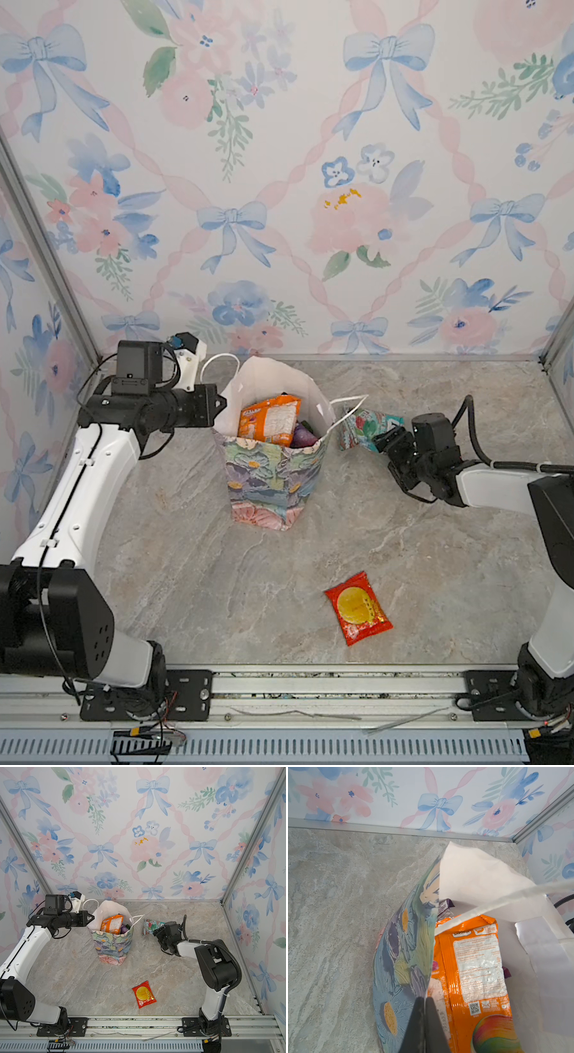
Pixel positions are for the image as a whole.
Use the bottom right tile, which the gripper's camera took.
Query: How far ahead along the tool axis is the orange packet at 471,972 from the TCP? Give it in mm. Say it as you would aloud.
Result: sixty-four millimetres
Query: gripper has to go left to reach the orange packet at 471,972? Answer yes or no.
Result: no
